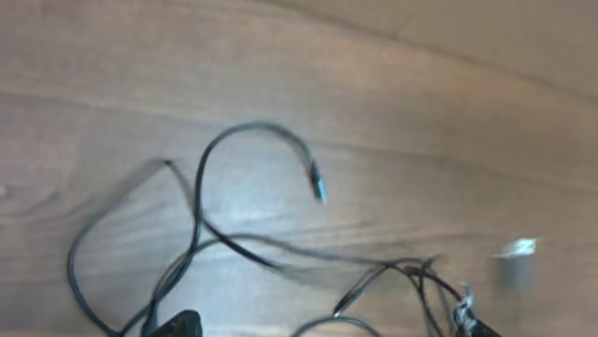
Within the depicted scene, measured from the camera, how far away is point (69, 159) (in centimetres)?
42.2

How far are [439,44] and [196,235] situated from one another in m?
0.42

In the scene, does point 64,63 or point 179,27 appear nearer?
point 64,63

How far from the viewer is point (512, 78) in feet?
2.15

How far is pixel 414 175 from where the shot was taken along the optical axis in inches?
21.74

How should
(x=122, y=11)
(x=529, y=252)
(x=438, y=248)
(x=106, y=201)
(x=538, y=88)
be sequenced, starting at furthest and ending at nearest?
(x=538, y=88) → (x=529, y=252) → (x=438, y=248) → (x=122, y=11) → (x=106, y=201)

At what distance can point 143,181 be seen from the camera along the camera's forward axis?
439 millimetres

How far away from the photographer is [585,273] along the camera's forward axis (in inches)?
24.59

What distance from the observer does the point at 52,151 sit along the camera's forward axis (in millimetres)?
418

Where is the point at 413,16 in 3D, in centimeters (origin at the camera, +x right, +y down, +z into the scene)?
(14.6, -19.3, 54.3)

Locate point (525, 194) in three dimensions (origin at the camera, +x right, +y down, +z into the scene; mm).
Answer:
(339, 38, 615)

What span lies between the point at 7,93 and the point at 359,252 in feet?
1.27

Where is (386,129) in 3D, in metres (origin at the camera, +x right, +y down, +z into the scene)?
(0.114, -0.050, 0.552)

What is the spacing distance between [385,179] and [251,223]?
0.18 m

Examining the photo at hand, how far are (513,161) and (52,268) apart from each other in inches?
23.36

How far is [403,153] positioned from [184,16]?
1.005ft

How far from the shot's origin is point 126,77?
456 mm

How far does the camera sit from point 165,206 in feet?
1.45

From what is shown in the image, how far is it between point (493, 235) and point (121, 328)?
1.548ft

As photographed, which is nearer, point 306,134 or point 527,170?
point 306,134

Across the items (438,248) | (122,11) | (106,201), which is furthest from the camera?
(438,248)

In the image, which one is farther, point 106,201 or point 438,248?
point 438,248

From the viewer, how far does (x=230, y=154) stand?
1.558 ft
